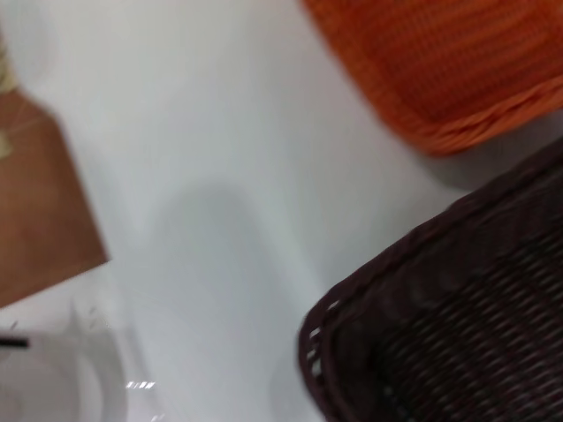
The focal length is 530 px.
How far away does the spot at (384,323) sit from the point where this was shot, in centimetres?
33.9 cm
Please determine how far apart the spot at (384,323) and the spot at (362,207) are. In centimetres, please.
8.4 cm
Estimate, in the real 3D scene, the distance from the spot at (435,80) to the spot at (337,149). In centimetres, please.
8.7 cm
Does the spot at (530,252) fall at a range of less than 63 cm from the camera?
yes
Find the depth of the spot at (266,101). In centimetres, please.
41.2 cm
At what distance from the camera does the spot at (362,207) appear, in centimetres?
37.9 cm
What's the depth of the spot at (435,80) in this frame, in centimetres?
39.1 cm
